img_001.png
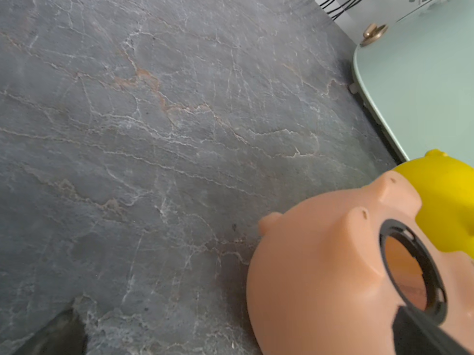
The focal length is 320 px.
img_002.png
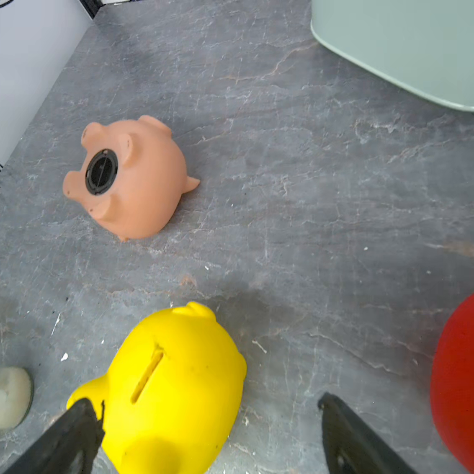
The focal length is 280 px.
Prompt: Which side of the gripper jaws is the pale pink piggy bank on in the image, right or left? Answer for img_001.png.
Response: Right.

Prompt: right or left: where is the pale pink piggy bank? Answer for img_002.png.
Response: Left.

